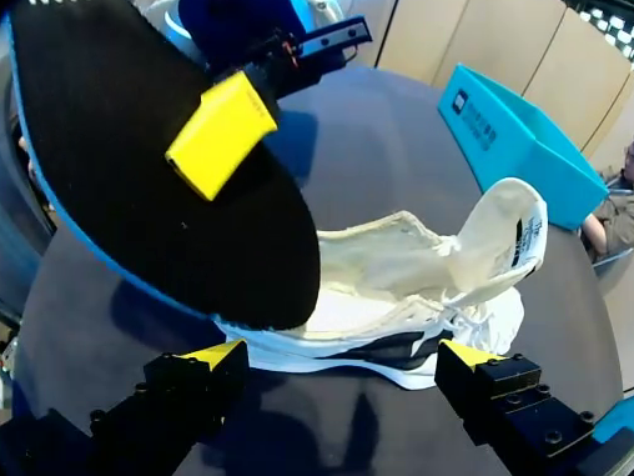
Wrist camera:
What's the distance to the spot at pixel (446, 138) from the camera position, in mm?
476 millimetres

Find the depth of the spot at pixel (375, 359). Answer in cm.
16.4 centimetres

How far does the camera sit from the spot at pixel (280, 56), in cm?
11.2 centimetres

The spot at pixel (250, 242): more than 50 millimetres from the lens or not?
yep

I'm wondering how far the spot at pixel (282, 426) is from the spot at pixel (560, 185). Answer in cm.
52.5 centimetres

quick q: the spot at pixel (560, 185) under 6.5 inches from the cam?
nope

